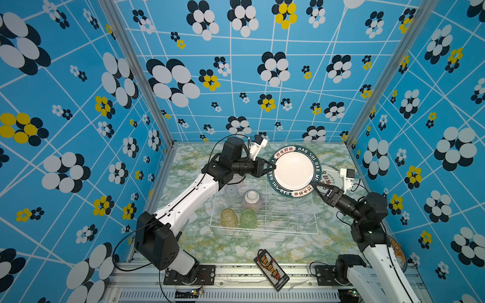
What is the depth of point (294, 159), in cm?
70.0
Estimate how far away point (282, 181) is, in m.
0.71
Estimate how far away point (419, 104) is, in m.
0.75
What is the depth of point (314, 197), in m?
0.97
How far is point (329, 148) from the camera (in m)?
1.20
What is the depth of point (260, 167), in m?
0.64
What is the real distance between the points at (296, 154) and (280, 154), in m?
0.06
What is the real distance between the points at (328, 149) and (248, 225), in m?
0.74
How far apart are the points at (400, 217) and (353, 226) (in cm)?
43.8
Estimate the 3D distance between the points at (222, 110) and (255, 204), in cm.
57.0
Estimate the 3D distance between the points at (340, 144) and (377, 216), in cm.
80.0
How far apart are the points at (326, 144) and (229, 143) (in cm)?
86.3
